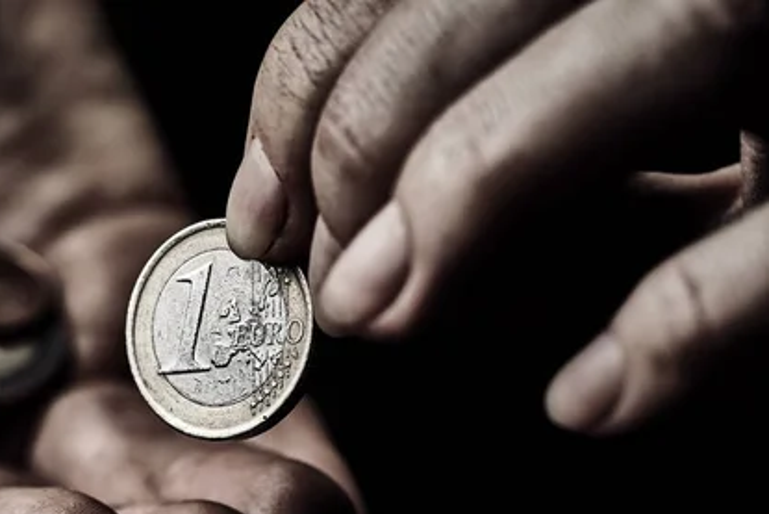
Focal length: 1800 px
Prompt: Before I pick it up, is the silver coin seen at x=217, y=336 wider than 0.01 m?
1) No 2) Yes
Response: 2) Yes

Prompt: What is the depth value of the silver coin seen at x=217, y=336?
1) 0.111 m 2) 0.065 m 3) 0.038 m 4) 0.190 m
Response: 4) 0.190 m

